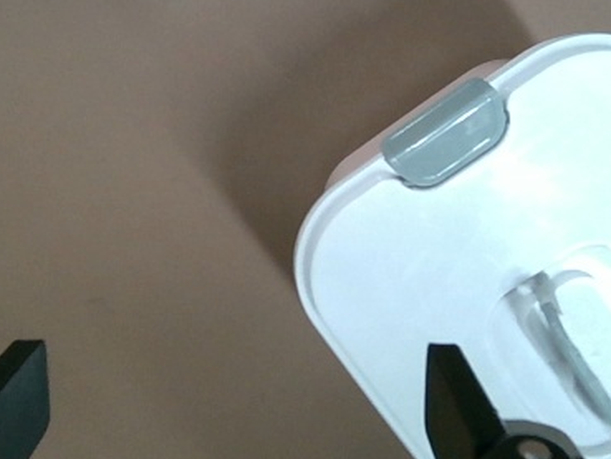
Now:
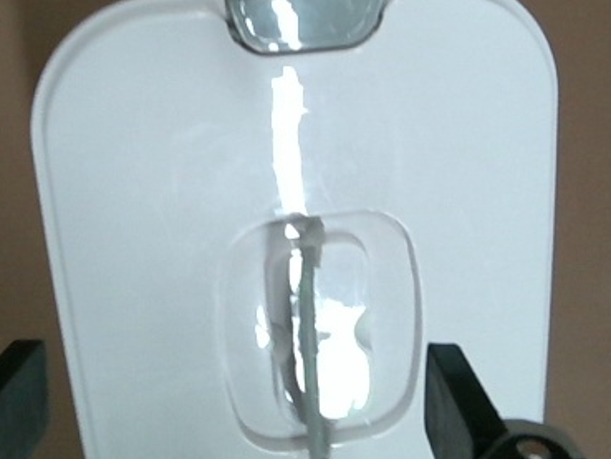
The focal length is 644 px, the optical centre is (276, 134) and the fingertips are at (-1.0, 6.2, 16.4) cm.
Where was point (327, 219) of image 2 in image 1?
[548, 270]
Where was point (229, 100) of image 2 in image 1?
[428, 228]
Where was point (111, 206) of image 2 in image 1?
[387, 339]
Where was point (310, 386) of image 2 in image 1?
[601, 396]
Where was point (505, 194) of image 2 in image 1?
out of view
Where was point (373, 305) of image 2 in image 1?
out of view
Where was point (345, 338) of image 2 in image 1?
out of view
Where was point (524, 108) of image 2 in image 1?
out of view
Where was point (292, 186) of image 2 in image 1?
[507, 262]
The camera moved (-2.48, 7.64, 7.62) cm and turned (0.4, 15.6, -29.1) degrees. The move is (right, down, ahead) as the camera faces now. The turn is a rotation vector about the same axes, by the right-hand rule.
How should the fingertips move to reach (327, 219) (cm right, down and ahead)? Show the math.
In image 1: (548, 270)
Lens distortion: small
Without the rotation = (548, 270) rotated by (-0.4, -15.6, 29.1) degrees = (272, 334)
Disparity in y = 334 - 219 = 115 px
Pixels from centre = 334 - 134 = 200 px
Depth = (focal length · move down - pixels from centre · move ahead) / disparity = (644 · 7.64 - 200 · 7.62) / 115 = (4920.16 - 1524) / 115 = 3396.16 / 115 = 29.5 cm
Right of the camera = (x - centre x) · depth / focal length = (327 - 276) · 29.5 / 644 = 2.3 cm
Down from the camera = (y - centre y) · depth / focal length = (219 - 134) · 29.5 / 644 = 3.9 cm
From the fingertips = (right, down, depth) - fingertips = (2.3, 3.9, 29.5) - (-1.0, 6.2, 16.4) = (3.3, -2.3, 13.1) cm
Is that point where the fingertips would close? no
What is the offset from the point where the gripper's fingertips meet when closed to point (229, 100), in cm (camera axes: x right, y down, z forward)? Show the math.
In image 1: (428, 228)
Lens distortion: small
Without the rotation = (428, 228) rotated by (-0.4, -15.6, 29.1) degrees = (193, 249)
Disparity in y = 249 - 100 = 149 px
Pixels from centre = 249 - 134 = 115 px
Depth = (focal length · move down - pixels from centre · move ahead) / disparity = (644 · 7.64 - 115 · 7.62) / 149 = (4920.16 - 876.3) / 149 = 4043.86 / 149 = 27.1 cm
Right of the camera = (x - centre x) · depth / focal length = (229 - 276) · 27.1 / 644 = -2.0 cm
Down from the camera = (y - centre y) · depth / focal length = (100 - 134) · 27.1 / 644 = -1.4 cm
From the fingertips = (right, down, depth) - fingertips = (-2.0, -1.4, 27.1) - (-1.0, 6.2, 16.4) = (-1.0, -7.6, 10.7) cm
Is that point where the fingertips would close? no
